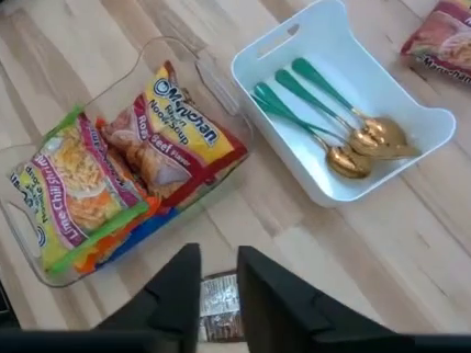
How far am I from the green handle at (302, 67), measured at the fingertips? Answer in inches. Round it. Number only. 16
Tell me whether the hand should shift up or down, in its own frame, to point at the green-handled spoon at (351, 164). down
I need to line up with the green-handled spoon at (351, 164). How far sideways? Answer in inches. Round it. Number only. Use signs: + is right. 7
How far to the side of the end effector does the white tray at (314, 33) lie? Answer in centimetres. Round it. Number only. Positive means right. 14
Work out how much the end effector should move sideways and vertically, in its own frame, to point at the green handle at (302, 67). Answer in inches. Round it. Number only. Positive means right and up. (5, 2)
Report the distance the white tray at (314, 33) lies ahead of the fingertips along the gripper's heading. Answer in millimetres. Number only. 356
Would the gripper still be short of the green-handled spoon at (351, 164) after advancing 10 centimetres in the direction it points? yes
